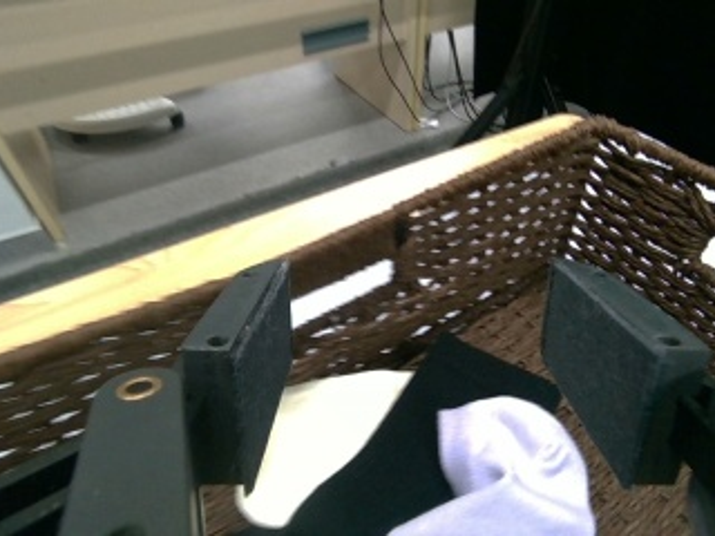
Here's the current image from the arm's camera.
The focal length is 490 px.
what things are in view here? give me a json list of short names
["wicker basket", "lavender cloth item", "black cloth item", "cream cloth item", "gripper fingers", "wooden edge", "cables"]
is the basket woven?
yes, the basket has a woven wicker look.
Please tell me whether the cream sock at [334, 429] or point [307, 173] is farther from the camera.
point [307, 173]
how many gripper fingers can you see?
two gripper fingers
How far back is point [110, 170] relative to point [443, 289], as seen by the camera?
130.0 cm
How far apart, point to point, are the pale lavender sock at [512, 474] and the cream sock at [334, 429]?
9.3 cm
is the spot at [418, 447] more distant from the lens than the pale lavender sock at [512, 474]
Write 1 for yes and 0 for no.
1
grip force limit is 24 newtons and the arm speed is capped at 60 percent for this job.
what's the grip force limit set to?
the grip force limit is 24 newtons.
